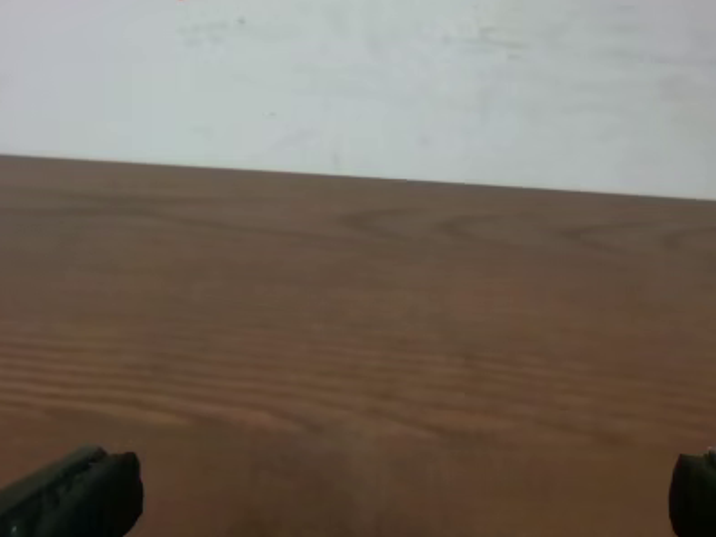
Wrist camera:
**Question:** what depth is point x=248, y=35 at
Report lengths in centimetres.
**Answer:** It's about 56.1 centimetres away.

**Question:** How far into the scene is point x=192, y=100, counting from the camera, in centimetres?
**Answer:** Somewhere near 59.7 centimetres.

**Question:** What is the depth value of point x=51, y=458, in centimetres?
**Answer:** I'd estimate 30.7 centimetres.

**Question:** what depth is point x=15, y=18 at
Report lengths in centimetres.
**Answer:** Maybe 57.4 centimetres.

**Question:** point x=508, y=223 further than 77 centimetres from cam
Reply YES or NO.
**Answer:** NO

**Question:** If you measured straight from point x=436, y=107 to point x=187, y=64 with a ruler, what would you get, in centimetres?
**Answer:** Around 24.4 centimetres, point to point.

